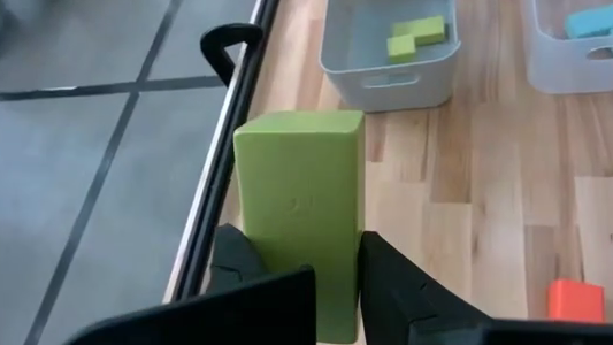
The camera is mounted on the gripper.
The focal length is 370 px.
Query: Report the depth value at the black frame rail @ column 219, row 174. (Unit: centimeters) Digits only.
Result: 44.6
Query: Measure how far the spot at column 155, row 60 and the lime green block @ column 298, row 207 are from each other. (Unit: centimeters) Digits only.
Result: 233.9
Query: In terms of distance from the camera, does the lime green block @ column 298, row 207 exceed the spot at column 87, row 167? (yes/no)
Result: No
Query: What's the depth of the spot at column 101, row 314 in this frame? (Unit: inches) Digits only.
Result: 58.7
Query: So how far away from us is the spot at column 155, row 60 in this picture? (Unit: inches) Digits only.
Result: 85.3
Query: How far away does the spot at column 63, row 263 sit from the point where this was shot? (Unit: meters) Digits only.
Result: 1.691
